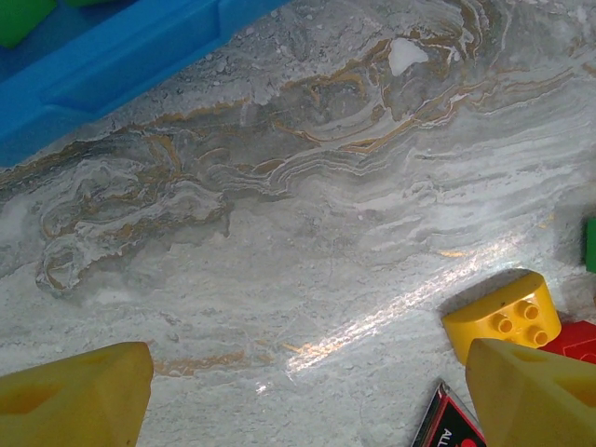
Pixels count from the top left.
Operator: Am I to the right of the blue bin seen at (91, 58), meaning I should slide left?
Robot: Yes
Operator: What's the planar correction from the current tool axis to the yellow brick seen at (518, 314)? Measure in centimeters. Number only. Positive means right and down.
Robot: [11.5, 5.8]
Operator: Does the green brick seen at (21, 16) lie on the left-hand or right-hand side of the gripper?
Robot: left
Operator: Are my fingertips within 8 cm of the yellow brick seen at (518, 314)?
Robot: No
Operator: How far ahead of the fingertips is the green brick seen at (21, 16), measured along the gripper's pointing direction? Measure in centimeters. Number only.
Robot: 11.6
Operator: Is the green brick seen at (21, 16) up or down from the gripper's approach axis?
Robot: up
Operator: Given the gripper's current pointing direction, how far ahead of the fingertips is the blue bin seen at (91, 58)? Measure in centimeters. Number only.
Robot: 7.0
